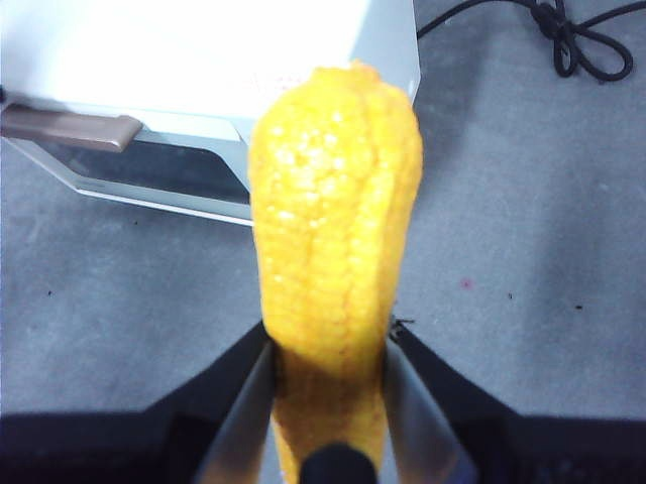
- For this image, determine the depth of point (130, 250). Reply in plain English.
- The distance from the camera to point (130, 250) is 52.3 centimetres.
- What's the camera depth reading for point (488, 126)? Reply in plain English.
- The range from the camera to point (488, 126) is 48.2 centimetres.
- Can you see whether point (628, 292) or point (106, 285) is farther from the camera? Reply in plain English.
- Of point (628, 292) and point (106, 285), the camera is farther from point (106, 285).
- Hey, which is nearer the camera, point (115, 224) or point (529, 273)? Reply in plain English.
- From the camera's viewpoint, the closer of point (115, 224) and point (529, 273) is point (529, 273).
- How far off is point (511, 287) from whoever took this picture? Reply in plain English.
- The z-distance from the camera to point (511, 287) is 40.2 centimetres.
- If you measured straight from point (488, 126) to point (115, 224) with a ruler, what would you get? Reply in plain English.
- The segment joining point (488, 126) and point (115, 224) has a length of 44.0 centimetres.
